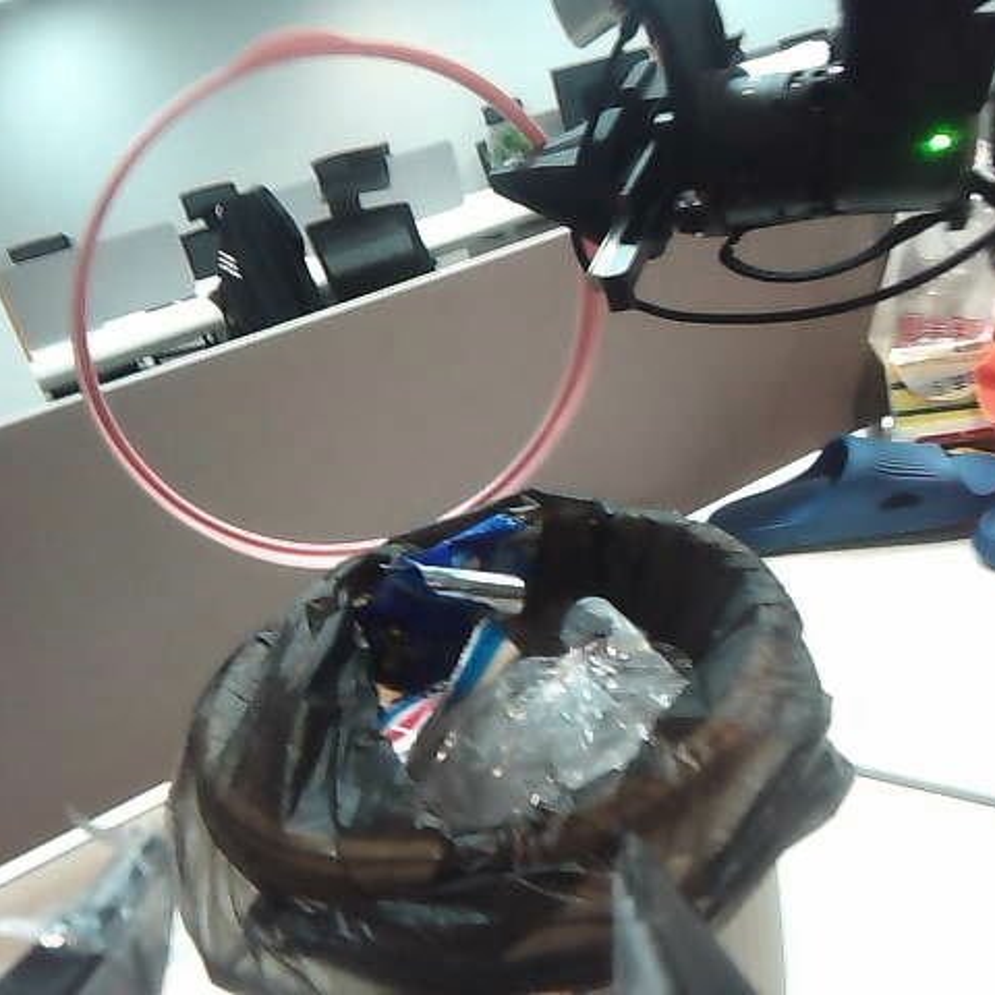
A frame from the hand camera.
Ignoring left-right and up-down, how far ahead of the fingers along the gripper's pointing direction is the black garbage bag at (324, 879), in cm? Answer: 13.7 centimetres from the fingertips.
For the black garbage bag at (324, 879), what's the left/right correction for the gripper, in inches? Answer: That's 1.6 inches to the left.
